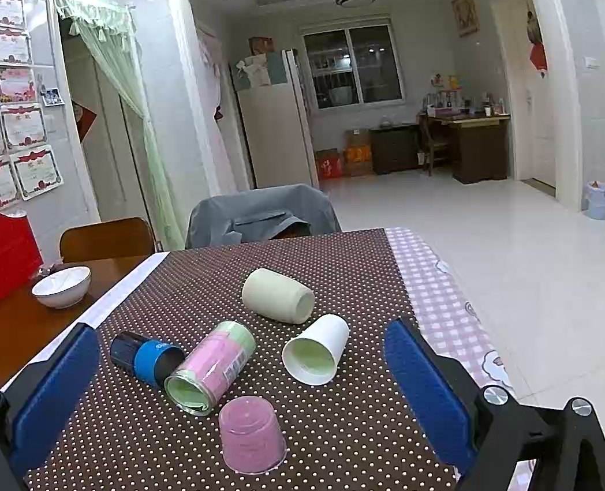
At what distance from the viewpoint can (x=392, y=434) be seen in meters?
0.33

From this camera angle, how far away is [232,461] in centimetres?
30.0

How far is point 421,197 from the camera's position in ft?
11.43

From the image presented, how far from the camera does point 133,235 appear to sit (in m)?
1.12

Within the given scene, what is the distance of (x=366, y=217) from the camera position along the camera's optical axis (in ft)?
10.44

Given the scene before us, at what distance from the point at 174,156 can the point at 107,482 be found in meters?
2.39

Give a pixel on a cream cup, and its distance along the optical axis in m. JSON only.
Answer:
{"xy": [278, 297], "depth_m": 0.539}

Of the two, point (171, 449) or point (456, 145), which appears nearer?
point (171, 449)

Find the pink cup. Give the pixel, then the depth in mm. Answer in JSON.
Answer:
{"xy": [252, 435], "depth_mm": 287}

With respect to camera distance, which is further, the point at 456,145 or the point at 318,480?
the point at 456,145

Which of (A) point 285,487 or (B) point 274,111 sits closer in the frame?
(A) point 285,487

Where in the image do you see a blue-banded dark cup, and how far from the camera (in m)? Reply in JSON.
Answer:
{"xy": [145, 358], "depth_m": 0.415}

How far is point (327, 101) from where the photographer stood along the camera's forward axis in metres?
4.81

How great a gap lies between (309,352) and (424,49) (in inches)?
205.53

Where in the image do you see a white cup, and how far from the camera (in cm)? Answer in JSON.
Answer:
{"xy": [316, 349], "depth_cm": 43.1}

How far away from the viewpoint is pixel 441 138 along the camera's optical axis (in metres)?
4.09

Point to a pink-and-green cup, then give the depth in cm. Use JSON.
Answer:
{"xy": [212, 366], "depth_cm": 39.3}

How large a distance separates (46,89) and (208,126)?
4.336ft

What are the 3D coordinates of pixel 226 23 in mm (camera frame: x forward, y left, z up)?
(3781, 853, 2792)

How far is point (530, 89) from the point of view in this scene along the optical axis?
2.98 m

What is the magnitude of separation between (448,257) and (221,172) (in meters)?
1.76

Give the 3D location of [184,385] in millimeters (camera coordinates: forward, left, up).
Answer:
(385, 134, -169)
